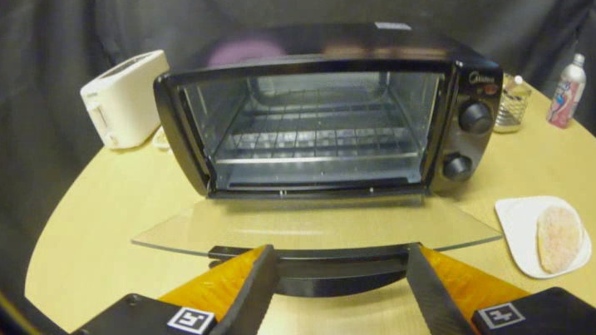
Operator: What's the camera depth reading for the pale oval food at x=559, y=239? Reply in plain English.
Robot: Maybe 21.1 centimetres.
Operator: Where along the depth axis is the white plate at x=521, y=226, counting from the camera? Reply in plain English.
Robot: I'd say 24.6 centimetres.
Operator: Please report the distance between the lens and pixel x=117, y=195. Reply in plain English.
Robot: The camera is 37.4 centimetres from pixel x=117, y=195.
